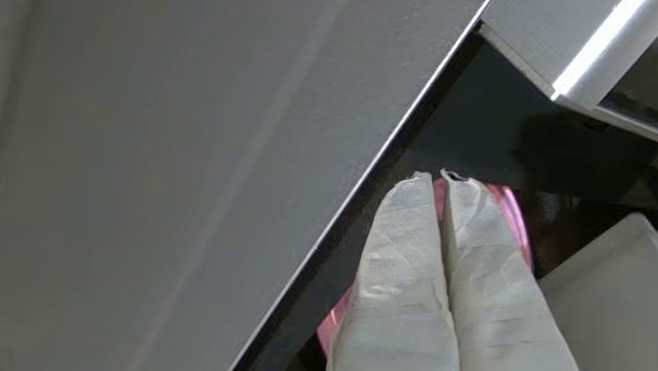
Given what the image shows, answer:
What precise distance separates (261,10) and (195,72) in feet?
0.137

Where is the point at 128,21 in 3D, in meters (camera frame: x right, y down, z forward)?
(-0.083, -0.068, 0.265)

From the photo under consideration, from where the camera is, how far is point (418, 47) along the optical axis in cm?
12.8

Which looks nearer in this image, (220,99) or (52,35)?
(220,99)

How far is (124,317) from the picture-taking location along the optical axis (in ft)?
0.804

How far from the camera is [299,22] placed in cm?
16.3

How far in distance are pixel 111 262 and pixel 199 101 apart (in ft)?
0.308

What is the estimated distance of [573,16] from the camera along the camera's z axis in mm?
102

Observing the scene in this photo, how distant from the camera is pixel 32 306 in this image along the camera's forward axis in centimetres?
35.9

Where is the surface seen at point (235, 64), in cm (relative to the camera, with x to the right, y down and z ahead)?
(-2.8, -3.6, 18.7)

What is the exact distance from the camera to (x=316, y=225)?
14.7cm

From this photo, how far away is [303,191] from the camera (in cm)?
15.4

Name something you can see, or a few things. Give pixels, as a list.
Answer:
- plate (510, 212)

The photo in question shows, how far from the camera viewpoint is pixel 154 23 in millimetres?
242

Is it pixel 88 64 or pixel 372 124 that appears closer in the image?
pixel 372 124

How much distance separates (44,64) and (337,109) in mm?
295

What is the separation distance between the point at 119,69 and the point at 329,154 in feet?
0.513
